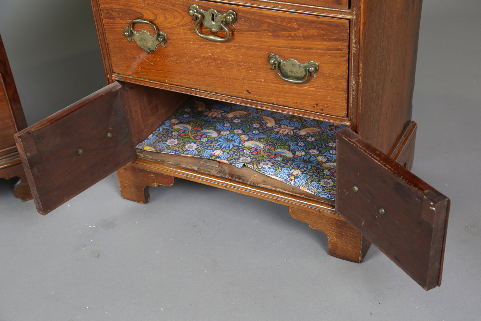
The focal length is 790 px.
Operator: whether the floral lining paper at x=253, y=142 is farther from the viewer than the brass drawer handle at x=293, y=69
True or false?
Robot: true
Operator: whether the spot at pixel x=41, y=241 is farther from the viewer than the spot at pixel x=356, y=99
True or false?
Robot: true
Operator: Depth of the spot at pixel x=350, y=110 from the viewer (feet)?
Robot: approx. 4.6 ft
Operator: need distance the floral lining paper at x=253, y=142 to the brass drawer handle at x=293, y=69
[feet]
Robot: approx. 1.1 ft
